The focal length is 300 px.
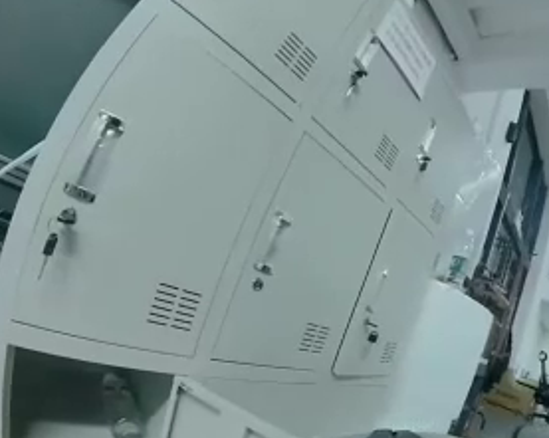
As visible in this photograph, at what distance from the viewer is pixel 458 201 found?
3.029 ft

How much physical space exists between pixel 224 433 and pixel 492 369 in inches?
95.57

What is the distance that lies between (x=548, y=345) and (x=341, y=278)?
5.697 m

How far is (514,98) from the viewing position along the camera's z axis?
2.263 metres

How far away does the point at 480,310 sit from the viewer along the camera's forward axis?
0.923 m

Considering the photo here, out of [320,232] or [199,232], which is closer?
[199,232]

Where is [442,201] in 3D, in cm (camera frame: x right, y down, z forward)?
(50.5, -7.4, 82.8)

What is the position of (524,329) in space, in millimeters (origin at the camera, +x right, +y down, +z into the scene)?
(3955, 1708, 3438)

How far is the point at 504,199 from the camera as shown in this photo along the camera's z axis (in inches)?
112.12

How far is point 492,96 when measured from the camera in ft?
6.537

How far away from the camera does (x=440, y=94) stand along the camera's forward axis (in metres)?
0.779

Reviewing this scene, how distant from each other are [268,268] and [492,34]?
205.0 centimetres

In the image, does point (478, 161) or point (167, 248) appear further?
point (478, 161)

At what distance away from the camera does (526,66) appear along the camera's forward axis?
1.235 meters

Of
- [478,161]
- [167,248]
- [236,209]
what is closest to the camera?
[167,248]

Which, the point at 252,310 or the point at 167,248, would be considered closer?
the point at 167,248

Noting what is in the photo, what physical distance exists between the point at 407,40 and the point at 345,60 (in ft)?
0.790

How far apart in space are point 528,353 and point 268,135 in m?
5.480

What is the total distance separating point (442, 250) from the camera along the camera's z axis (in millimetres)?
885

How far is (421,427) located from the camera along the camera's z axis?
789mm

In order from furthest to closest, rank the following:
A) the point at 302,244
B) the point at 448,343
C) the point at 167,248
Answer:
the point at 448,343, the point at 302,244, the point at 167,248

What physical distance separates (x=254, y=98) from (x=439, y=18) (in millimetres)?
1620

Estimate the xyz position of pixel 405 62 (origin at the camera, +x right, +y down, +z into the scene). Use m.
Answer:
(0.293, -0.406, 0.682)
